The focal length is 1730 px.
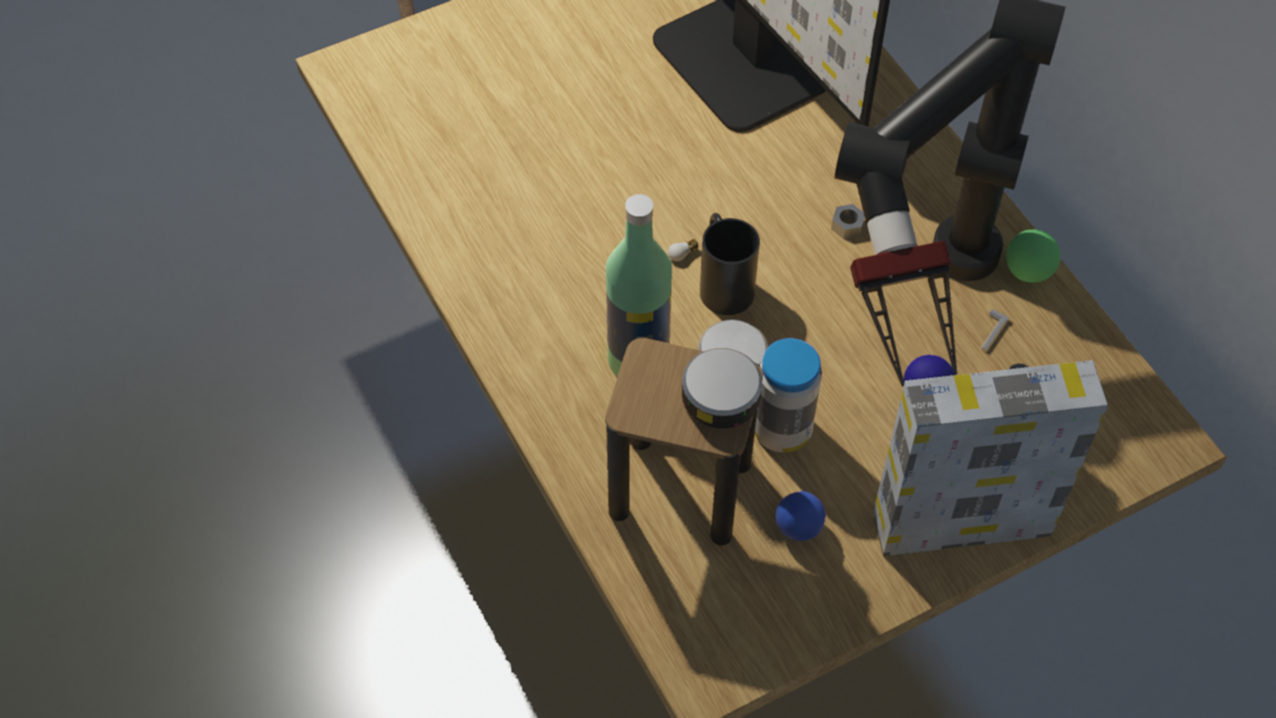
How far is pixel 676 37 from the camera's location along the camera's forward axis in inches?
94.73

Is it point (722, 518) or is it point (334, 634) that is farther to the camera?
point (334, 634)

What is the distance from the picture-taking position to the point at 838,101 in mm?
2192

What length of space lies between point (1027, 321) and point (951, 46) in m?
1.249

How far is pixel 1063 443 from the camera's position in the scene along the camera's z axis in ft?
5.925

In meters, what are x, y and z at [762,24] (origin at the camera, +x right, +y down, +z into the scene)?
(0.166, -0.447, 2.309)

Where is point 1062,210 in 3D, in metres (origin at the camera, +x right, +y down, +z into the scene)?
(0.751, -0.262, 3.059)

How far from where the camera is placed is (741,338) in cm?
209.9

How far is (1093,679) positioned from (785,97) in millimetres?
985

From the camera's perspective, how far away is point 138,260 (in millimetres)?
2994

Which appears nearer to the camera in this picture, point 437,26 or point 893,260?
point 893,260

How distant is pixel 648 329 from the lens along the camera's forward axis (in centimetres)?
200.8

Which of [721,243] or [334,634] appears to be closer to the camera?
[721,243]

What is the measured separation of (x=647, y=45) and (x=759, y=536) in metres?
0.778

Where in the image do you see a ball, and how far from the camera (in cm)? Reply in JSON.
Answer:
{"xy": [800, 516], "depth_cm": 194.4}

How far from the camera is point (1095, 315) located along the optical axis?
7.091ft

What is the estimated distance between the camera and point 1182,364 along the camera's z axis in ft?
9.455

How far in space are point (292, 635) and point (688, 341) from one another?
2.851ft
